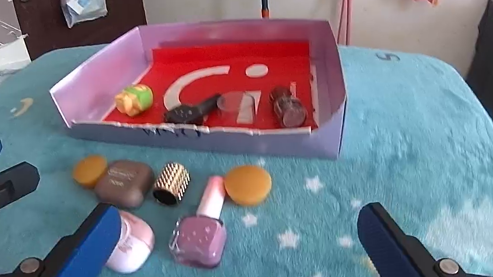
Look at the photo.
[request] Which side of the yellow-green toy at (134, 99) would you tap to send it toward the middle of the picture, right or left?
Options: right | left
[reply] left
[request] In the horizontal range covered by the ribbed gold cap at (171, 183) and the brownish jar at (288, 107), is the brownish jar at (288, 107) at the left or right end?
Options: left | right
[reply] right
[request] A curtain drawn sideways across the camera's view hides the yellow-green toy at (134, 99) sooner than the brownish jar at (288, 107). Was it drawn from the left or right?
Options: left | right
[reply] left
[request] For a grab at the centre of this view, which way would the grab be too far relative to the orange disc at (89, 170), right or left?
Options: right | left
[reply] right
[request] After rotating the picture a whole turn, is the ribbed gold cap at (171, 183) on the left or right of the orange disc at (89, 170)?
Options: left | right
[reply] right
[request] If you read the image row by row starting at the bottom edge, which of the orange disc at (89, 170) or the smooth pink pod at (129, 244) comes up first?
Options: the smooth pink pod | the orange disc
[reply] the smooth pink pod
